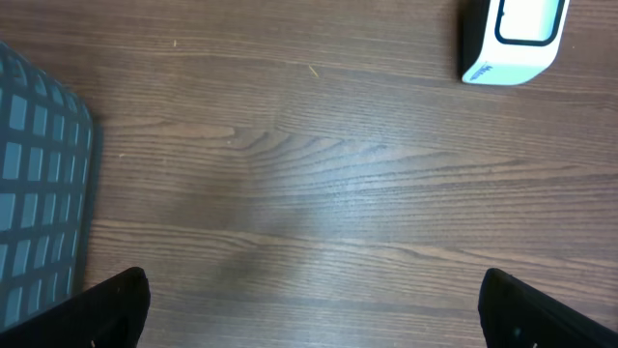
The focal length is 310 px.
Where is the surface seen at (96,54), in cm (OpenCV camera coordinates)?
(-26.3, -14.7, 38.0)

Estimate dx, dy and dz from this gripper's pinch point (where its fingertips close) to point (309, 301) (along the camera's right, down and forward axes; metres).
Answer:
(-0.001, 0.116, 0.277)

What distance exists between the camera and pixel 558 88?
41.9cm

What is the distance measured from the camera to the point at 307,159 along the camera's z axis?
1.268ft

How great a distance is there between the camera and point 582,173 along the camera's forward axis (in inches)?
16.16

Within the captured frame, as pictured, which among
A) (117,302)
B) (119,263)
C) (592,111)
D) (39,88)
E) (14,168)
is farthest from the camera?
(592,111)

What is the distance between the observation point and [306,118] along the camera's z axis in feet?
1.283

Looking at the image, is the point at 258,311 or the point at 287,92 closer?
the point at 258,311

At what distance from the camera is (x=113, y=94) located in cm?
37.7

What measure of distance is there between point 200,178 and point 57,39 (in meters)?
0.245

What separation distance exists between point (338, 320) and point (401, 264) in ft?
0.332

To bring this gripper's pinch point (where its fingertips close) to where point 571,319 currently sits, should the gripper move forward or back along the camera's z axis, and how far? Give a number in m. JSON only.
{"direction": "back", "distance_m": 0.031}

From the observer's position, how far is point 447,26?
41.5 cm

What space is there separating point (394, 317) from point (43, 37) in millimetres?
544

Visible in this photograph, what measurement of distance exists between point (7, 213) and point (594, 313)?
0.627 meters

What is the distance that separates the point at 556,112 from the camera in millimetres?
415

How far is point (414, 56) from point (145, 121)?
349 mm

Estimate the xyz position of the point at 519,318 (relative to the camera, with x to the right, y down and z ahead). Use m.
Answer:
(0.050, 0.034, 0.074)

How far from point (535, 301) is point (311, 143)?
0.329 m

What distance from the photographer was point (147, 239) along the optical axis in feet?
1.199

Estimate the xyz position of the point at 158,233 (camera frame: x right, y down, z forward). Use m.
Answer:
(-0.179, 0.068, 0.367)

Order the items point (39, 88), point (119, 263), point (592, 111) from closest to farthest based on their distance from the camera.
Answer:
point (39, 88) < point (119, 263) < point (592, 111)

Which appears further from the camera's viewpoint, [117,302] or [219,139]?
[219,139]

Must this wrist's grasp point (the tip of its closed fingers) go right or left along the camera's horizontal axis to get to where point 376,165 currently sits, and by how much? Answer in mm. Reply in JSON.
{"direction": "right", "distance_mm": 82}

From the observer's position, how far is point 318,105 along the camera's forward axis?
1.290ft

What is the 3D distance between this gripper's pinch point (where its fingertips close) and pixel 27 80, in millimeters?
287

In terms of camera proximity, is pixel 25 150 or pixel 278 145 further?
pixel 278 145
